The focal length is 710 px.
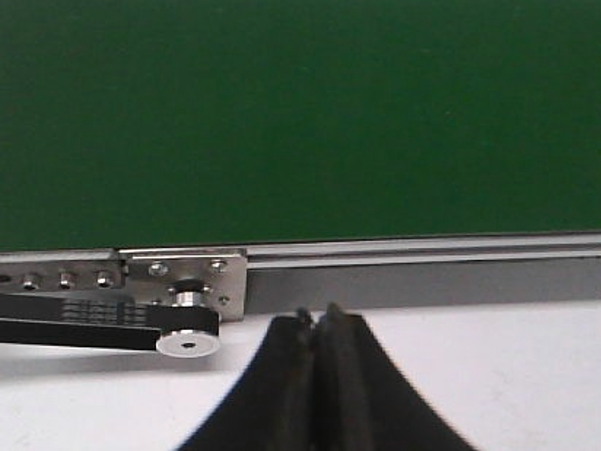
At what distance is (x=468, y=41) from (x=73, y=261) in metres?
0.220

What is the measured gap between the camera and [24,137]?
317 millimetres

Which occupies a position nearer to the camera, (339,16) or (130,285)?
(130,285)

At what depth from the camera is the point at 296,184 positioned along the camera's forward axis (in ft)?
1.027

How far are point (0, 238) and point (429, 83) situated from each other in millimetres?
205

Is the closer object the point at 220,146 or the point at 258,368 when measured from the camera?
the point at 258,368

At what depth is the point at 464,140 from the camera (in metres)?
0.330

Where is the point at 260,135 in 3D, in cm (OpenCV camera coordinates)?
(-1.8, -4.1, 32.5)

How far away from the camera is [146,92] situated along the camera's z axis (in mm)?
334

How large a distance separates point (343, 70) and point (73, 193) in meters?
0.139

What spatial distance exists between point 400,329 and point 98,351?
0.146 metres

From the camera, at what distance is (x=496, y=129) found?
0.335 metres

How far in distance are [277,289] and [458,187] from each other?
108 mm

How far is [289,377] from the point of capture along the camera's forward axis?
95mm

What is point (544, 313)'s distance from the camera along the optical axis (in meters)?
0.369

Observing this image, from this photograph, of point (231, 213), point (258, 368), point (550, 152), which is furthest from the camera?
point (550, 152)

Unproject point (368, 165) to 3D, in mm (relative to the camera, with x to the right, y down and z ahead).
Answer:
(31, -27, 320)

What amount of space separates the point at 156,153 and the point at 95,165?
26 millimetres

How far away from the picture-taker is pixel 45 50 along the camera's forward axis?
1.126 ft

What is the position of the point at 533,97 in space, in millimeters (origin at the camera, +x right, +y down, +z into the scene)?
(114, -63, 346)

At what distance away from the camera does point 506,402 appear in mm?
343

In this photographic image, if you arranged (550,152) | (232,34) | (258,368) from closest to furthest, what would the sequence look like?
(258,368), (550,152), (232,34)

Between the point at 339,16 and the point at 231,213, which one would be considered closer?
the point at 231,213
